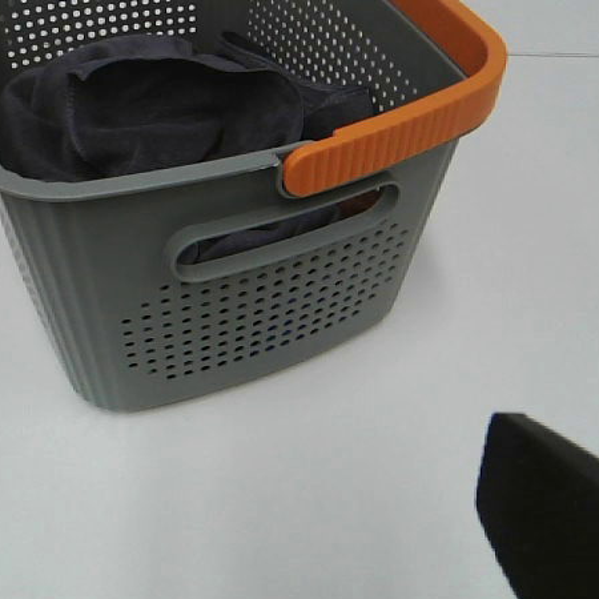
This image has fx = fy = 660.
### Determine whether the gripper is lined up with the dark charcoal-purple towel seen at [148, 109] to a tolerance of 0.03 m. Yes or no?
No

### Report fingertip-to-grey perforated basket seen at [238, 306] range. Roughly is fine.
About 0.23 m

